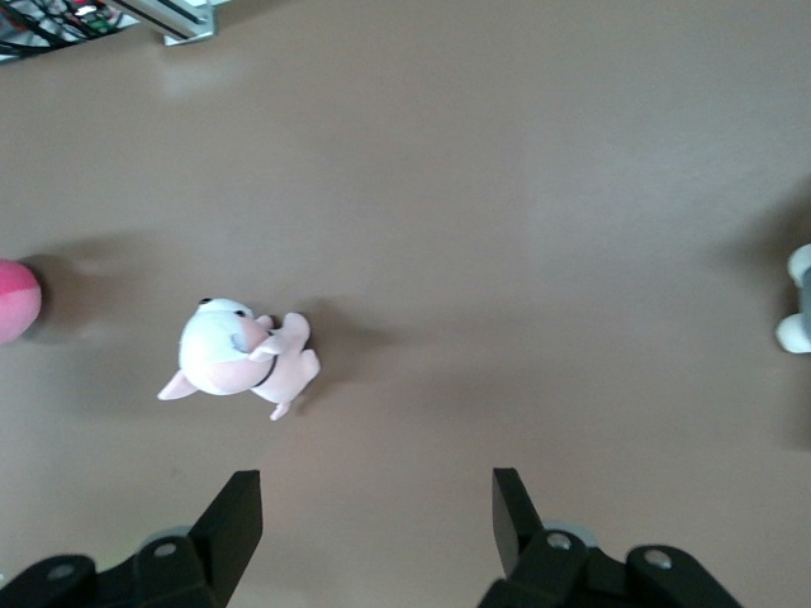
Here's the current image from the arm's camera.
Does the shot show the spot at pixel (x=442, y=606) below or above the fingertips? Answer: below
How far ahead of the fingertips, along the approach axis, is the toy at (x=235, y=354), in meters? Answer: 0.375 meters
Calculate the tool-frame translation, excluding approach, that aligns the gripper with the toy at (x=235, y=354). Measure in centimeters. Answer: left 17.6 centimeters and down 3.6 centimeters
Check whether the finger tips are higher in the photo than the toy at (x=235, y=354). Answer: no
